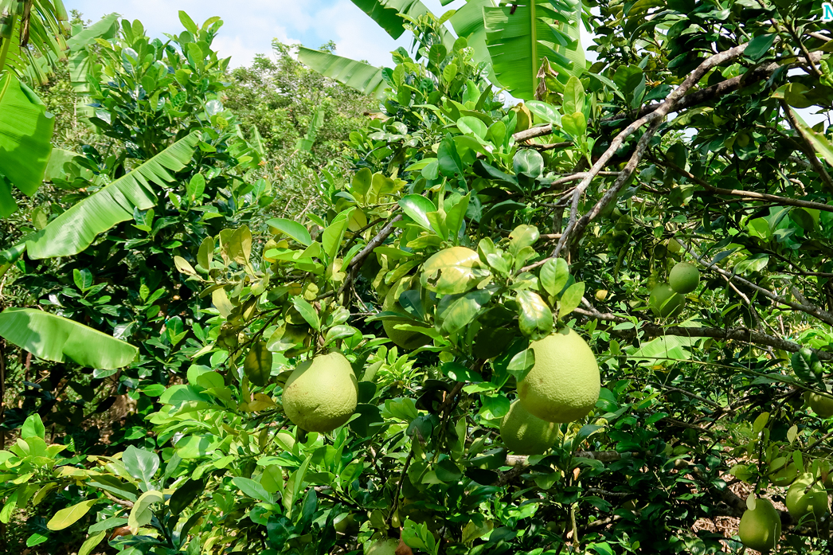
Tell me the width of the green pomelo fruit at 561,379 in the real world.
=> About 13.8 cm.
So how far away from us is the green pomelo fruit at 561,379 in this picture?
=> The green pomelo fruit at 561,379 sits about 131.7 cm away.
